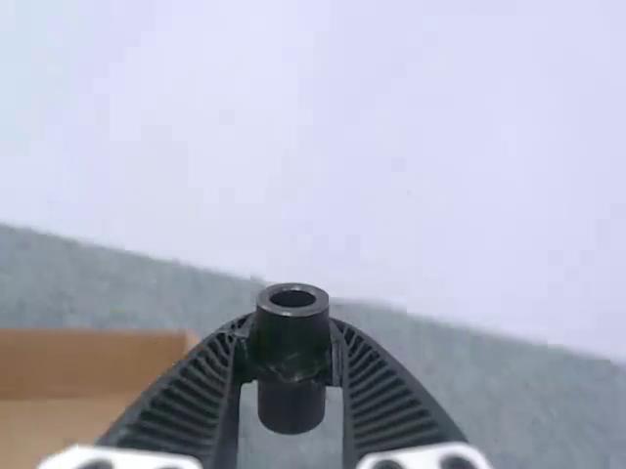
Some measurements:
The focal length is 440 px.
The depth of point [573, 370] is 15.7 inches.
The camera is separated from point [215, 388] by 3.6 inches.
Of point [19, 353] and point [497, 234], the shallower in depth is point [19, 353].
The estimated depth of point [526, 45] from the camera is 13.6 inches.
